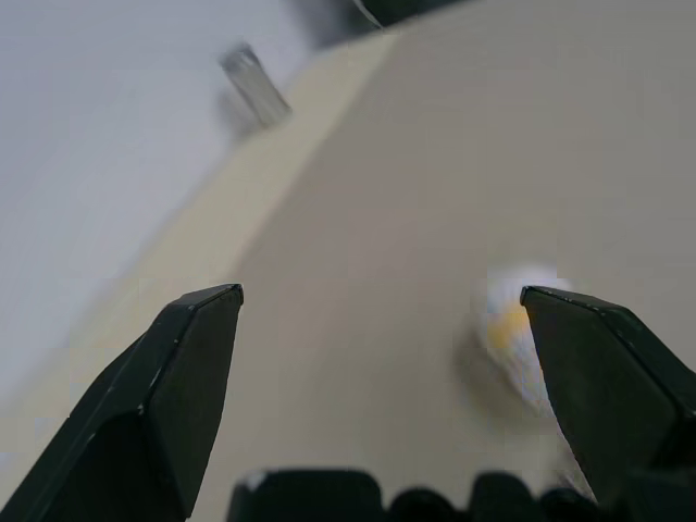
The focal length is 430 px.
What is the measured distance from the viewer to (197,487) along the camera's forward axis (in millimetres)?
72

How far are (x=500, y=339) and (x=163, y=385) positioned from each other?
164 mm

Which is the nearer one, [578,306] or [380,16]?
[578,306]

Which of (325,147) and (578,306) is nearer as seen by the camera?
(578,306)

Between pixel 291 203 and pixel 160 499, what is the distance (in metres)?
0.39

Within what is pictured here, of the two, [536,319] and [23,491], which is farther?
[536,319]

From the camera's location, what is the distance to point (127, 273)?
0.52m

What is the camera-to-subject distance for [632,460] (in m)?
0.07

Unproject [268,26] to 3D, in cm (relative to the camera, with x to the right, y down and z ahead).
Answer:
(-13.4, -39.8, 71.6)

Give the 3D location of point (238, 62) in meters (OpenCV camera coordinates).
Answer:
(-0.149, -0.274, 0.582)

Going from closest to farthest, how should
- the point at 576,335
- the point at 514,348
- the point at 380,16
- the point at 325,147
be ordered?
the point at 576,335 < the point at 514,348 < the point at 325,147 < the point at 380,16

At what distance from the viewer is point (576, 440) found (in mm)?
80

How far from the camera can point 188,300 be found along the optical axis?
0.09 metres

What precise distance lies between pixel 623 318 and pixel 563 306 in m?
0.01

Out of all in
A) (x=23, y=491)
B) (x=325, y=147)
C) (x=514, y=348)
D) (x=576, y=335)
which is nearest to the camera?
(x=23, y=491)

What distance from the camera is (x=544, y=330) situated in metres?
0.10

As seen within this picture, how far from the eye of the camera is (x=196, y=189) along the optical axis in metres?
0.60

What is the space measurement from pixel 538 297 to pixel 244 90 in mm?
594

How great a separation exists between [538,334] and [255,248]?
13.74 inches

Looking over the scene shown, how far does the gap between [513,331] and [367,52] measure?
0.63 metres

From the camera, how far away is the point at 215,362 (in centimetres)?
8.3

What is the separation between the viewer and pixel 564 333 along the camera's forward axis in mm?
86

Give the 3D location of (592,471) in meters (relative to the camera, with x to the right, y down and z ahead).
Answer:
(0.043, 0.037, 0.075)
